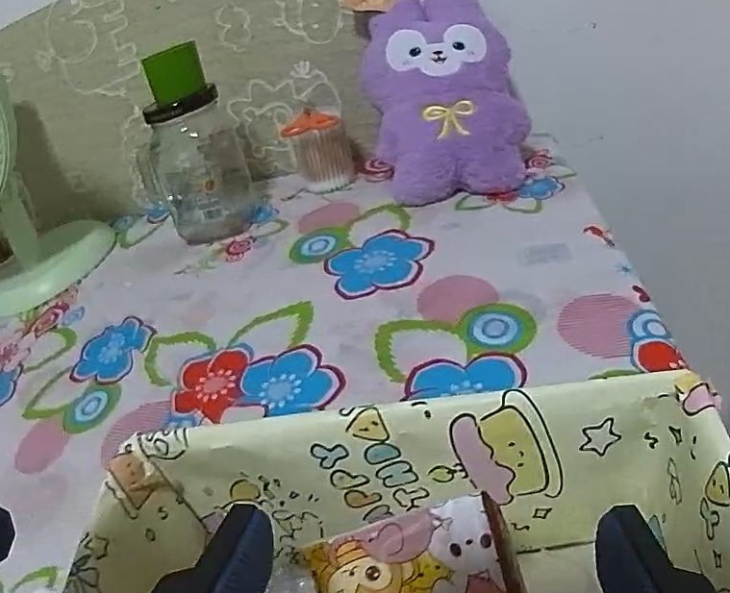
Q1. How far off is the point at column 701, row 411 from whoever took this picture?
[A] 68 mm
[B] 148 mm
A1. B

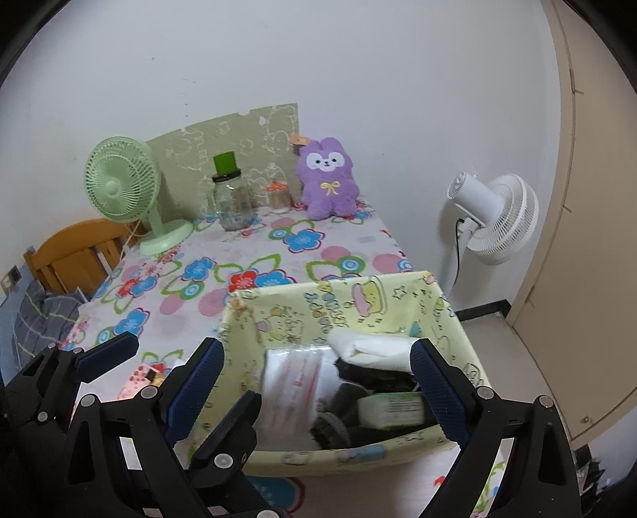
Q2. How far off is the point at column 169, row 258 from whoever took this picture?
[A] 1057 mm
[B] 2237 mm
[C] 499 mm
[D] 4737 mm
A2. C

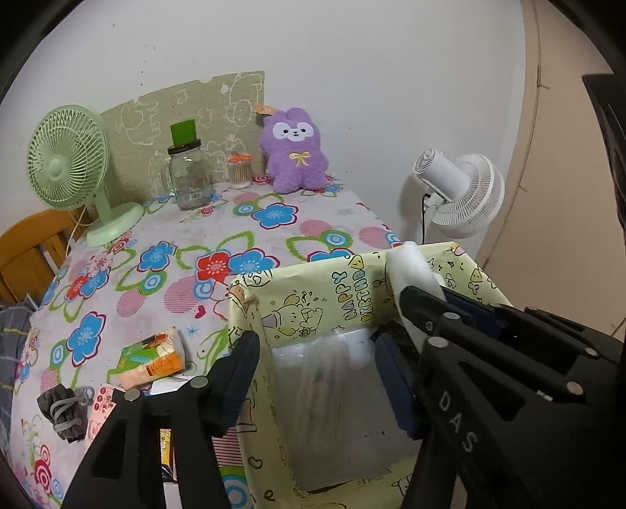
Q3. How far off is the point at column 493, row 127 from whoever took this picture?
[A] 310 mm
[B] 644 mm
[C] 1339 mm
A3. B

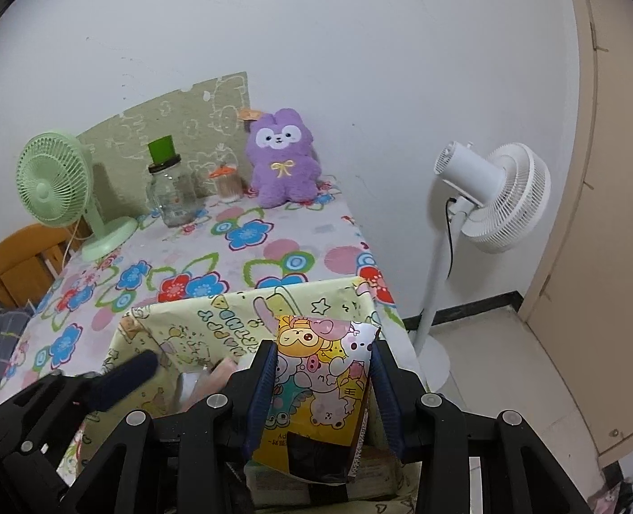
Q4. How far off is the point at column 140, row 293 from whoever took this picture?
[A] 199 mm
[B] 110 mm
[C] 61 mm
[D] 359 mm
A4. D

